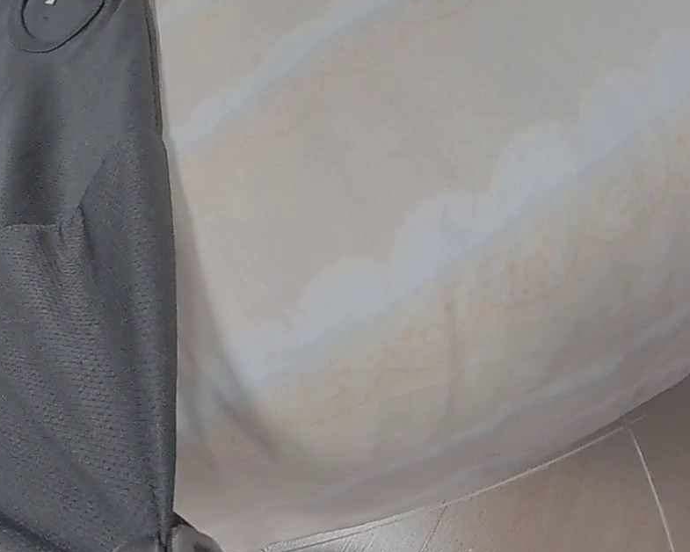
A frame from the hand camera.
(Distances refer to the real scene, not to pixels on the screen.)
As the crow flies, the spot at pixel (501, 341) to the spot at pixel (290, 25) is 11.6 cm.
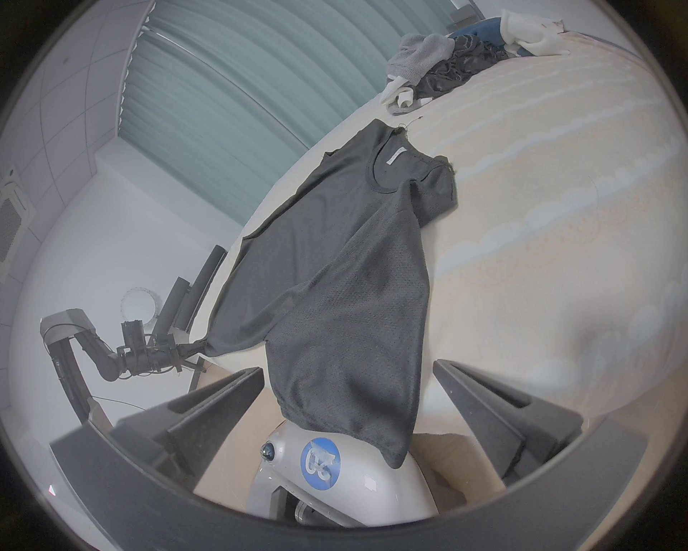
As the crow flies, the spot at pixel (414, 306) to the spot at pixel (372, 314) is 2.8 cm.
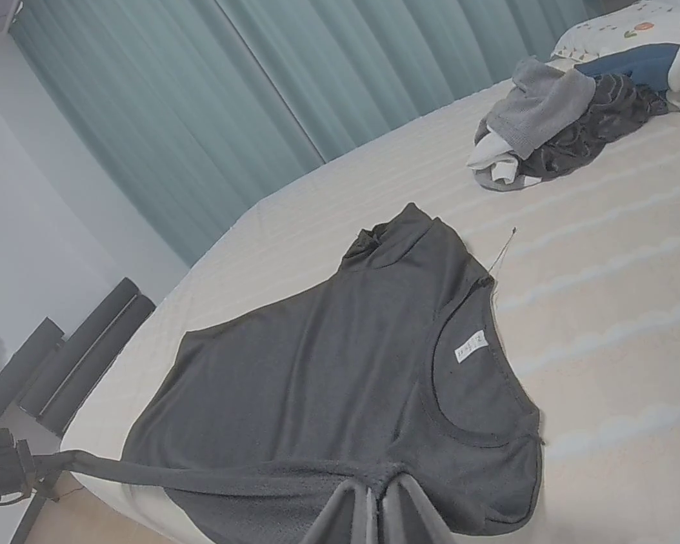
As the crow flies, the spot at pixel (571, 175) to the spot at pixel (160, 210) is 266.7 cm.
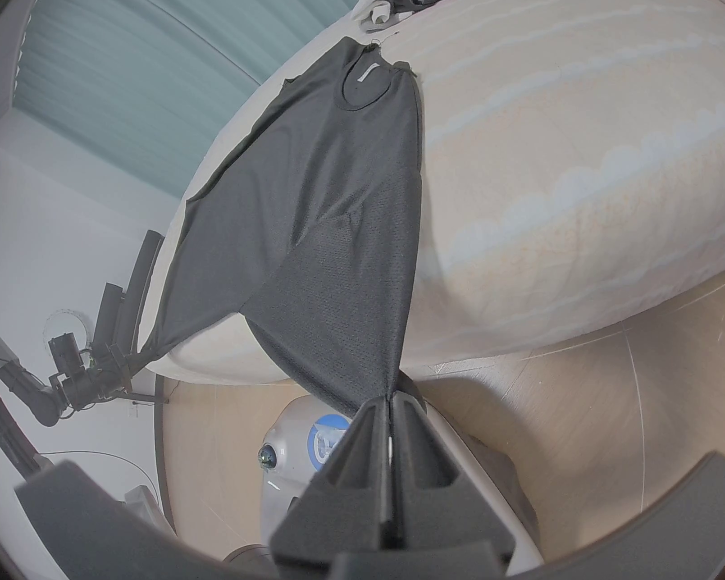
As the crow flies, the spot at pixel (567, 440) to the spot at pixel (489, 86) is 53.5 cm.
